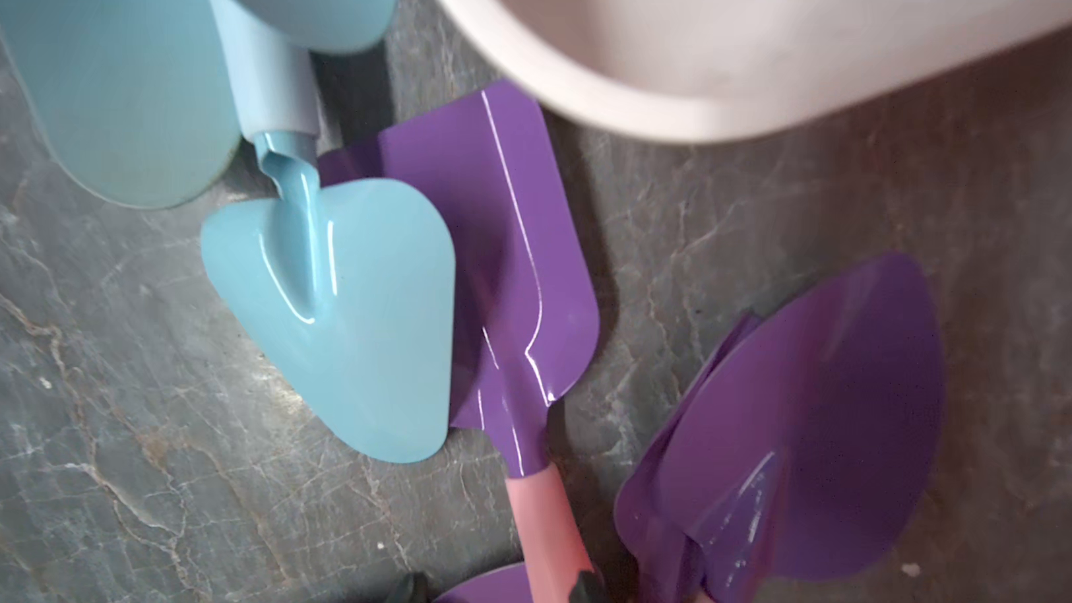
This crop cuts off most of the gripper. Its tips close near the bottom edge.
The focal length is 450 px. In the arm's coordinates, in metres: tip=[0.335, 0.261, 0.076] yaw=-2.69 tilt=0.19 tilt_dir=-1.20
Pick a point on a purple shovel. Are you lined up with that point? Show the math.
Purple shovel: pixel (528, 233)
Where the gripper would land: (493, 449)
Offset right in the image ≈ 0.009 m
Offset up in the image ≈ 0.069 m
Image right, in the arm's axes = (cos(yaw), sin(yaw)) = (cos(-2.69), sin(-2.69)) = (-0.900, -0.436)
Image up, in the arm's axes = (-sin(yaw), cos(yaw)) = (0.436, -0.900)
Move = offset right · image right + offset up · image up = 0.009 · (-0.900, -0.436) + 0.069 · (0.436, -0.900) = (0.022, -0.066) m
Goal = tip + move = (0.335, 0.261) + (0.022, -0.066) = (0.357, 0.195) m
Length of the move = √(0.022² + (-0.066)²) = 0.070 m
Lined up (within 0.02 m)? 0.070 ≥ 0.02, so no
